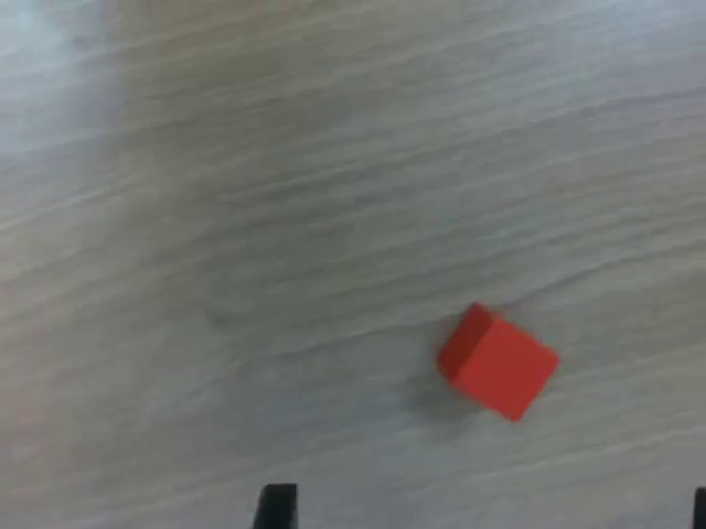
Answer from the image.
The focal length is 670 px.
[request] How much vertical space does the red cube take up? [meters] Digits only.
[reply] 0.024
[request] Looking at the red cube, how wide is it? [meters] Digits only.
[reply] 0.033
